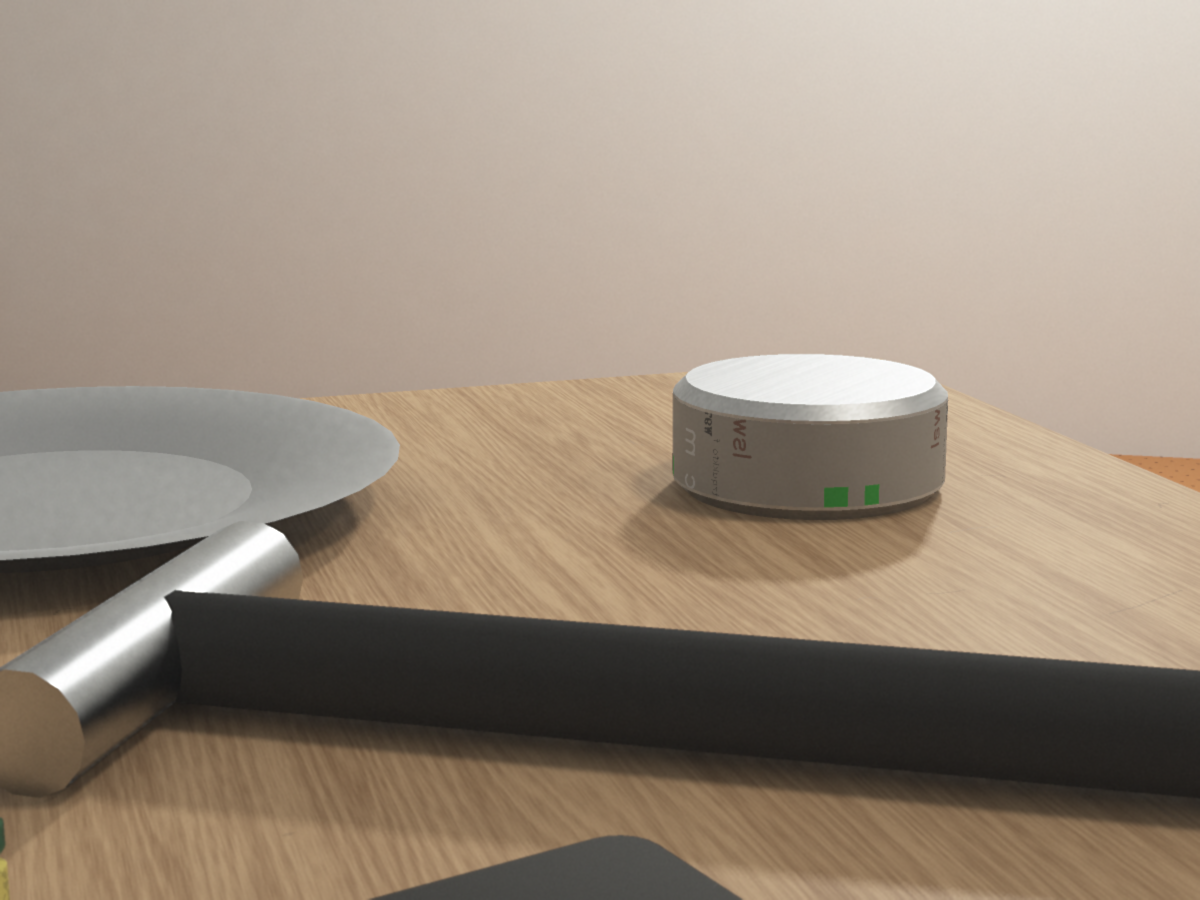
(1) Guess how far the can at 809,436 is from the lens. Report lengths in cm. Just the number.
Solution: 57.8
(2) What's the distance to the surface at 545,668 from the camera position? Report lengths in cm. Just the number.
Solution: 40.9
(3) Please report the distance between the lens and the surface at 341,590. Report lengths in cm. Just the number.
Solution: 52.4
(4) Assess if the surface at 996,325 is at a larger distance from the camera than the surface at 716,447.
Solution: yes
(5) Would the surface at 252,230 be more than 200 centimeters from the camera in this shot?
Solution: yes
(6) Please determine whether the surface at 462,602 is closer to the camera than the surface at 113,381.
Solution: yes
